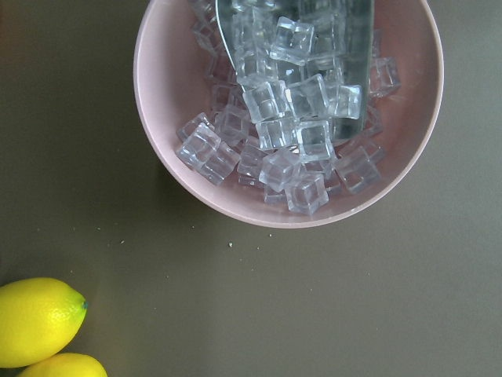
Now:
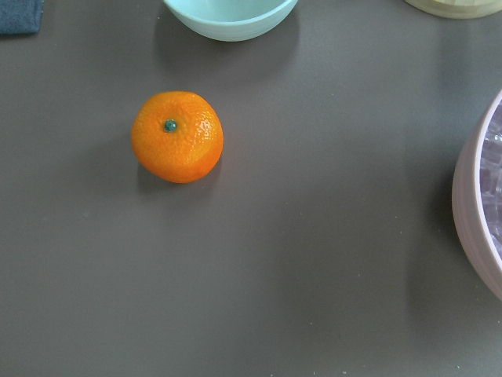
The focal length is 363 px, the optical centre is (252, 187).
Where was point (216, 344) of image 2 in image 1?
out of view
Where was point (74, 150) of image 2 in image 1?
out of view
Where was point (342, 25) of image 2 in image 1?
out of view
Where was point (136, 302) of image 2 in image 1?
out of view
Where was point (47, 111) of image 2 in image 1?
out of view
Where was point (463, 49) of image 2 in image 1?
out of view
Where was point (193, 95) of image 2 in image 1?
out of view
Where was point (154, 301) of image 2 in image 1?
out of view
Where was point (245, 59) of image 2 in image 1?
out of view
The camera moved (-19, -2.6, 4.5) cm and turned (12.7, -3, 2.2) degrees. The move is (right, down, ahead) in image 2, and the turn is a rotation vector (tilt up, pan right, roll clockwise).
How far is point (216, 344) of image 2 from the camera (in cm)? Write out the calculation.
In image 1: out of view, so can't triangulate
Depth by eye ≈ 28.7 cm
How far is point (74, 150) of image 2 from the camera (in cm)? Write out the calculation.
In image 1: out of view, so can't triangulate
Depth by eye ≈ 32.7 cm
